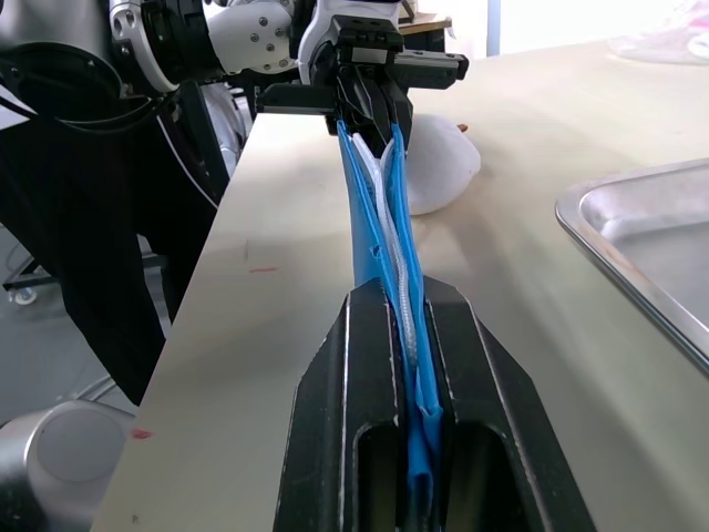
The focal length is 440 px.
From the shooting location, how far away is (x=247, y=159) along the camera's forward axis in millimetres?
440

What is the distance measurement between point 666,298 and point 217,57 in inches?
11.70

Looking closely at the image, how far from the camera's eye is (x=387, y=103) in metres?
0.216

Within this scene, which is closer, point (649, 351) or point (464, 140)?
point (649, 351)

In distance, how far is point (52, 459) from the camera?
0.964 ft

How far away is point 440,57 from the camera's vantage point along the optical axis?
249 millimetres

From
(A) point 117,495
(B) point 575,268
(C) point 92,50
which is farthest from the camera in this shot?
(C) point 92,50

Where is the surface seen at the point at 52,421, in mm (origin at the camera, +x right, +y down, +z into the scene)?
(-215, 116, 307)

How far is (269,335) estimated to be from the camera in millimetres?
208

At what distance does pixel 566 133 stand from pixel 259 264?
0.277 m

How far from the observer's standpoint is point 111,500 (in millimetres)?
150

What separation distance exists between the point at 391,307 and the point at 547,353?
121 mm

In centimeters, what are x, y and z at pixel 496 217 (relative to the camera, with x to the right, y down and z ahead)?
(8.6, -2.6, 25.6)

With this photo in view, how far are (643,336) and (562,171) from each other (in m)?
0.161

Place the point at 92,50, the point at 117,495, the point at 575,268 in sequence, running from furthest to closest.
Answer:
the point at 92,50, the point at 575,268, the point at 117,495

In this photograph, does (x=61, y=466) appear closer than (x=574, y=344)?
No

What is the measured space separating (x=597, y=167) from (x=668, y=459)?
21.8 centimetres

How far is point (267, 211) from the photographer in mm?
321

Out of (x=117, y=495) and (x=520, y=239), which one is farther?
(x=520, y=239)

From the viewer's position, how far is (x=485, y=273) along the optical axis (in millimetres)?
215

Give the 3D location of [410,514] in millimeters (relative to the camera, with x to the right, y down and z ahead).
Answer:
(8, 36, 61)

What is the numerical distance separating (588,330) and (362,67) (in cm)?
17.2

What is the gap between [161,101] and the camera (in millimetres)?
327
